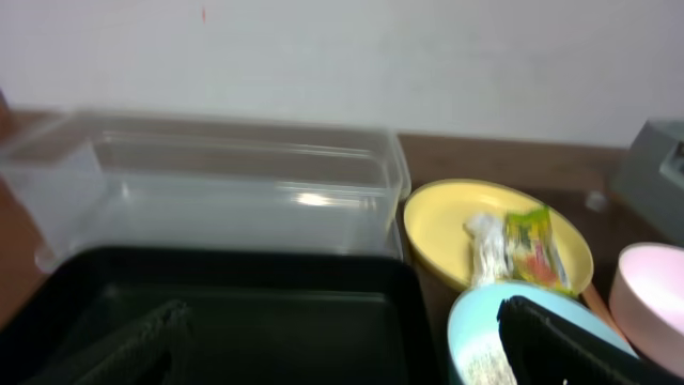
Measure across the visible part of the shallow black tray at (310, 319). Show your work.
Physical size ≈ 27.1 cm
Edges: (18, 315), (424, 315)
Apparent size = 424 − 18 = 406 px
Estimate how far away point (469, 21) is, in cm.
51.6
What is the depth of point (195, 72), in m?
0.548
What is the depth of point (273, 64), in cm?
54.4
